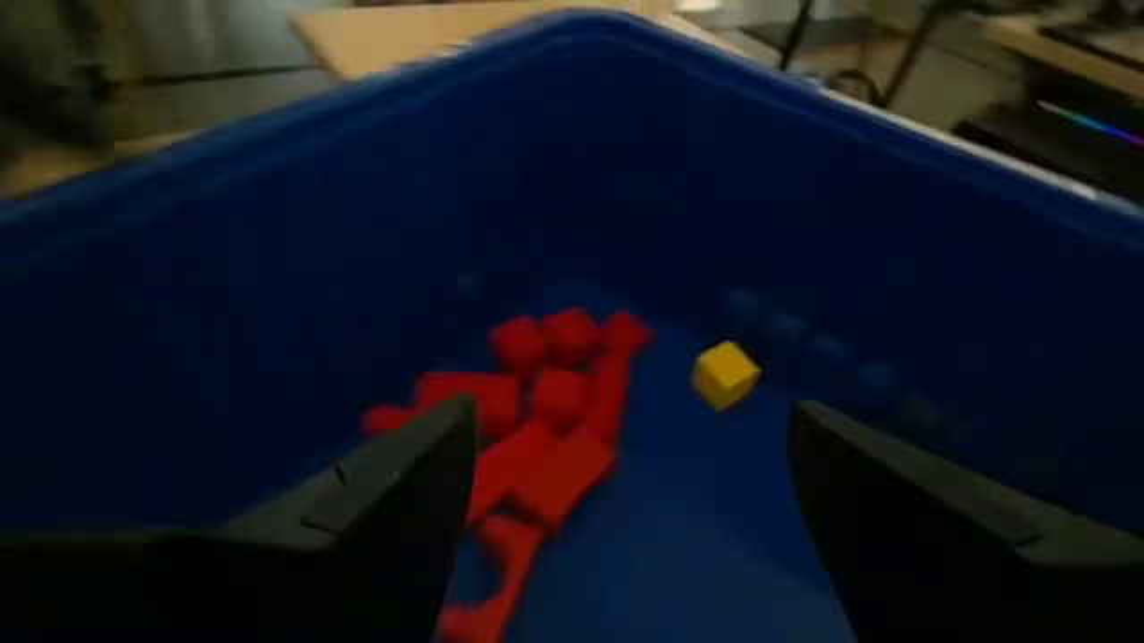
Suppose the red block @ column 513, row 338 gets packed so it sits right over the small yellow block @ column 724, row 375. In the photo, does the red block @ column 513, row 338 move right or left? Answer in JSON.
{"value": "right"}
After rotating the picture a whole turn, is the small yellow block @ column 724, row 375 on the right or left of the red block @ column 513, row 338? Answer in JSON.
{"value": "right"}
